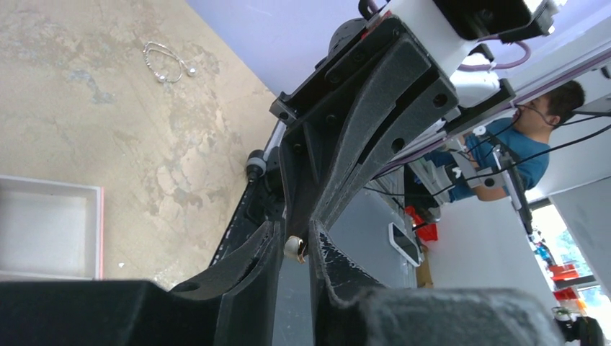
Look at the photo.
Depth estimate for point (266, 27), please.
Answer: around 0.687 m
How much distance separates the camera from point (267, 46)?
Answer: around 0.713 m
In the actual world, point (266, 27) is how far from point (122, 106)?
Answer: around 0.382 m
